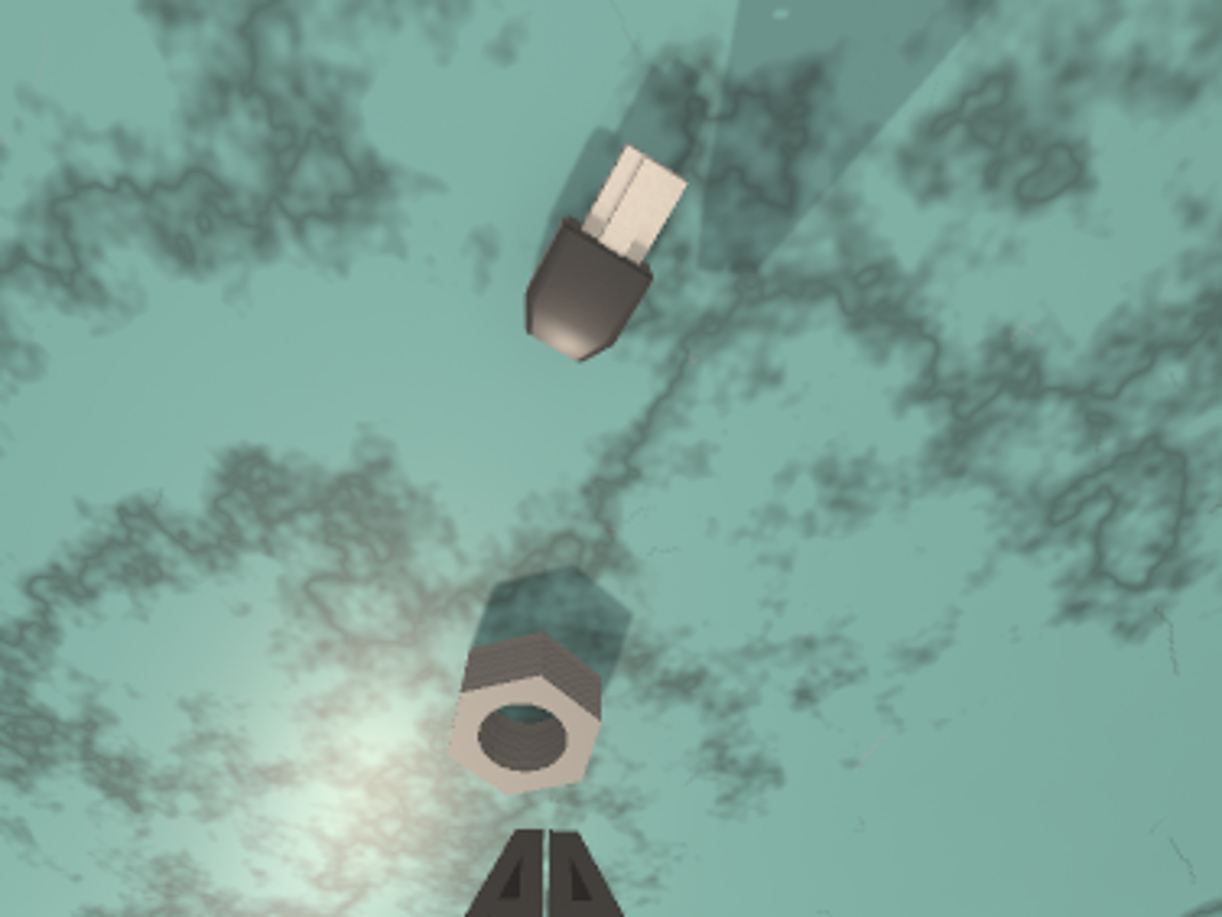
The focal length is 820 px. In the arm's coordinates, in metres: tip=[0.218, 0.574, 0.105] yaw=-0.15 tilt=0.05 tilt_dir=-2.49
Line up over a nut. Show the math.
Nut: pixel (528, 743)
Spot straight below the gripper: (559, 610)
Gap right in the image: about -0.007 m
Gap up in the image: about -0.034 m
Image right, in the arm's axes = (cos(yaw), sin(yaw)) = (cos(-0.15), sin(-0.15)) = (0.989, -0.149)
Image up, in the arm's axes = (-sin(yaw), cos(yaw)) = (0.149, 0.989)
Move = gap right * image right + gap up * image up = -0.007 * (0.989, -0.149) + (-0.034) * (0.149, 0.989) = (-0.012, -0.033) m
New position = tip + move = (0.218, 0.574) + (-0.012, -0.033) = (0.206, 0.541) m
Length of the move = sqrt((-0.012)^2 + (-0.033)^2) = 0.035 m
Lined up before the move (within 0.02 m)? 0.035 >= 0.02, so no
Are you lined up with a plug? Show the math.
Plug: pixel (602, 258)
Spot straight below the gripper: (559, 610)
Gap right in the image: about 0.006 m
Gap up in the image: about 0.079 m
Image right, in the arm's axes = (cos(yaw), sin(yaw)) = (cos(-0.15), sin(-0.15)) = (0.989, -0.149)
Image up, in the arm's axes = (-sin(yaw), cos(yaw)) = (0.149, 0.989)
Move = gap right * image right + gap up * image up = 0.006 * (0.989, -0.149) + 0.079 * (0.149, 0.989) = (0.018, 0.077) m
New position = tip + move = (0.218, 0.574) + (0.018, 0.077) = (0.236, 0.651) m
Length of the move = sqrt(0.018^2 + 0.077^2) = 0.079 m
Lined up (within 0.02 m)? 0.079 >= 0.02, so no
